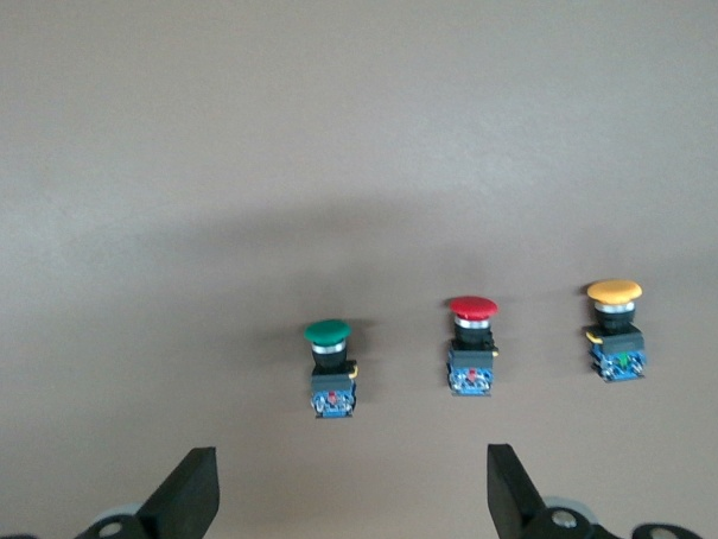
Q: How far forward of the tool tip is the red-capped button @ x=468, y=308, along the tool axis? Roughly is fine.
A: Something like 0.20 m.
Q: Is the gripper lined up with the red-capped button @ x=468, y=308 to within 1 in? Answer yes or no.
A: no
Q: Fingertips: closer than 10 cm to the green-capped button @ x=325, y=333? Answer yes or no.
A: no
